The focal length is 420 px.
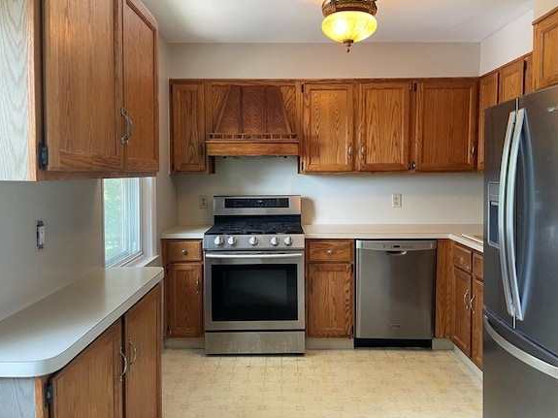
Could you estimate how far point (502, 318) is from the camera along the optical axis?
1879 millimetres

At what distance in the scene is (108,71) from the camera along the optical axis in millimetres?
1538

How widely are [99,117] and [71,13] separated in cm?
35

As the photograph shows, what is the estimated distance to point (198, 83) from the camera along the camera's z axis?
3372 millimetres

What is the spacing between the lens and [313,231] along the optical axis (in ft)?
10.8

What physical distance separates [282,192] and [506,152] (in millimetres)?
2167

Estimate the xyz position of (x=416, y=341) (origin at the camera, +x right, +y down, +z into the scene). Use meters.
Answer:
(1.07, 1.03, 3.27)

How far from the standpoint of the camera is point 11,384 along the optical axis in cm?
109

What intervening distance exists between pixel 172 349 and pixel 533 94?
2908 millimetres

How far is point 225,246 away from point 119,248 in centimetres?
73

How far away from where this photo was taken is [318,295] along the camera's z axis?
3.23m

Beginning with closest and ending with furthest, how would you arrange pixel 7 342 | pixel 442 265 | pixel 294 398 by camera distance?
pixel 7 342
pixel 294 398
pixel 442 265

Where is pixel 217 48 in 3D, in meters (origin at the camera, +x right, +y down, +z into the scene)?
(-0.50, -1.32, 3.42)

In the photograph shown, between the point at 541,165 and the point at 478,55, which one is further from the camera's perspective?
the point at 478,55

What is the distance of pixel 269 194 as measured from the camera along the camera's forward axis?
12.0ft

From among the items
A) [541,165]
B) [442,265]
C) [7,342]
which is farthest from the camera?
[442,265]

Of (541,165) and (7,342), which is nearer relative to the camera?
(7,342)

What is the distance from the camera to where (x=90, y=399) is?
1.33m

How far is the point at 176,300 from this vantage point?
3217 millimetres

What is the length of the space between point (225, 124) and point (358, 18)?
1393 millimetres

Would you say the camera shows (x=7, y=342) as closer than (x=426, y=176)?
Yes

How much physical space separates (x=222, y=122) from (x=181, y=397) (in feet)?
6.51

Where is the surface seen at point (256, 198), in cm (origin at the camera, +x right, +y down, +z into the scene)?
(-19, -9, 362)
